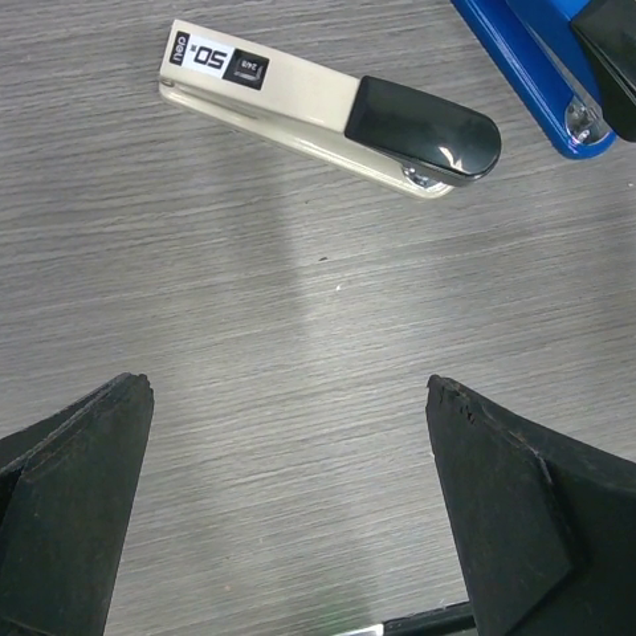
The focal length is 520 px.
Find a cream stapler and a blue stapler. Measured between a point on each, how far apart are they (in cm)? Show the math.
Cream stapler: at (404, 138), depth ~ 20.8 cm
Blue stapler: at (631, 89), depth ~ 21.3 cm
Gap across the image ~ 9.8 cm
Depth gap = 21.3 - 20.8 = 0.5 cm
Straight-line distance = sqrt(gap across the image**2 + depth gap**2) = sqrt(9.8**2 + 0.5**2) = 9.8 cm
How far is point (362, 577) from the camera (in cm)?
31.5
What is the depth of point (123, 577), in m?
0.294
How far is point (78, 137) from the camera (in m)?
0.242
